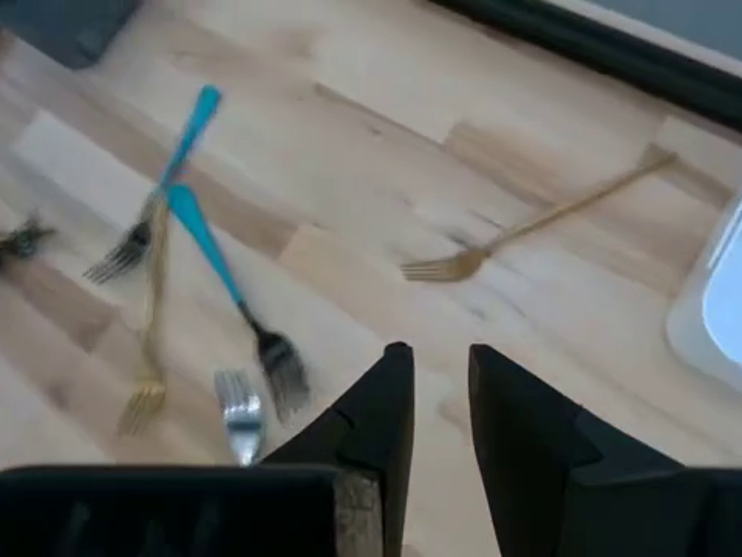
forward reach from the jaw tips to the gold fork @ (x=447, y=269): 21.4 cm.
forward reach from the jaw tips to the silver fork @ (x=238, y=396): 19.3 cm.
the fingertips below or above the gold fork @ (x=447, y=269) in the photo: Below.
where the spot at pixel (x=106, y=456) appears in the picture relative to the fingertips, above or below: Below.
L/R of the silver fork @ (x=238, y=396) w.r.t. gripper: Left.
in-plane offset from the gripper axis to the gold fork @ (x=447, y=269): 2.2 cm right / 5.3 cm down.
